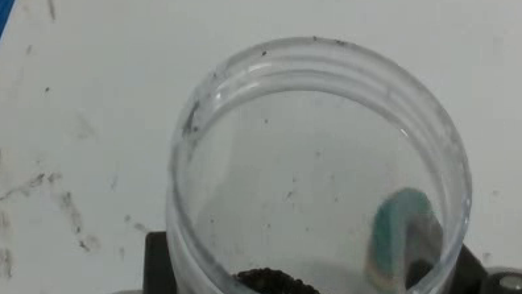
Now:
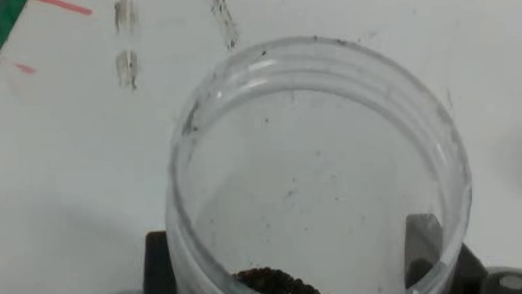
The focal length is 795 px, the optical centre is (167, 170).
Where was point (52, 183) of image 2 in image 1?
out of view
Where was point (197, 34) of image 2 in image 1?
[52, 227]
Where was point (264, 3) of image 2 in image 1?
[98, 195]
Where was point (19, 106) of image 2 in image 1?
out of view
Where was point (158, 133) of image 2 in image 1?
out of view
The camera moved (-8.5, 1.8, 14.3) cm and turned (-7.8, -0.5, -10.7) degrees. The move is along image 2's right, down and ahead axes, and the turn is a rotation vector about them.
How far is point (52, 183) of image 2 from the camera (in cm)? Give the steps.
In image 1: out of view, so can't triangulate
Estimated depth ≈ 35.2 cm
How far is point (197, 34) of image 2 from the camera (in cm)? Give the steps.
In image 1: (52, 227)
Lens distortion: small
With the camera's turn undone = (52, 227) rotated by (7.8, 0.5, 10.7) degrees = (60, 98)
Disparity in x = 60 − 197 = -137 px
Pixels from centre = 60 − 167 = -107 px
Depth = (focal length × move right − pixels from centre × move ahead) / disparity = (795 × (-8.5) − (-107) × 14.3) / (-137) = (-6757.5 − (-1530.1)) / (-137) = -5227.4 / (-137) = 38.2 cm
